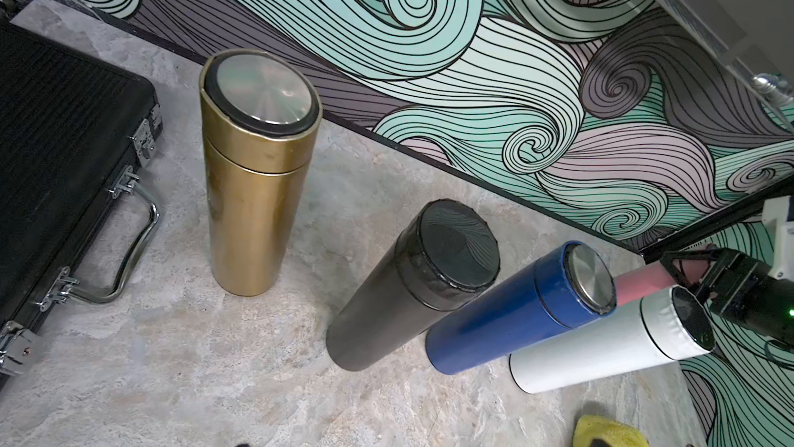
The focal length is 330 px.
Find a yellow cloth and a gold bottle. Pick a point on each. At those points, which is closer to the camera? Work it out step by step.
Yellow cloth: pixel (624, 437), depth ≈ 43.9 cm
Gold bottle: pixel (259, 100), depth ≈ 17.9 cm
Depths: 17.9 < 43.9
Answer: gold bottle
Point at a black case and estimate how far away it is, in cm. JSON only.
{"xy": [56, 111], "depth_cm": 27.5}
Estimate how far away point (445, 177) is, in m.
0.577
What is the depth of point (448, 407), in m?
0.402
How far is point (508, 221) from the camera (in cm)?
61.2
